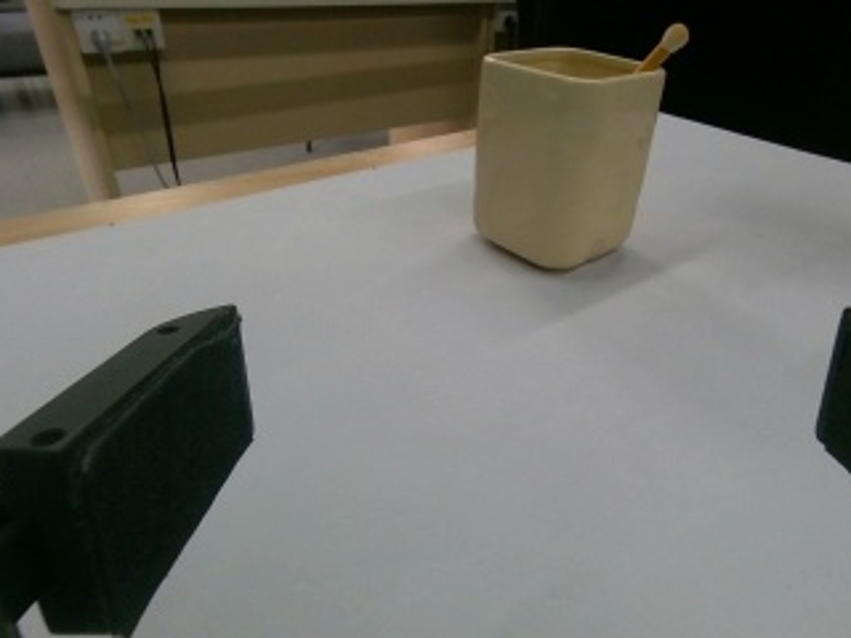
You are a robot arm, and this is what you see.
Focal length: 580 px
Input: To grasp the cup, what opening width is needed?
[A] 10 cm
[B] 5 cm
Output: [A]
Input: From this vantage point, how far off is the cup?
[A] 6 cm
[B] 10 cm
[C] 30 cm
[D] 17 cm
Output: [C]
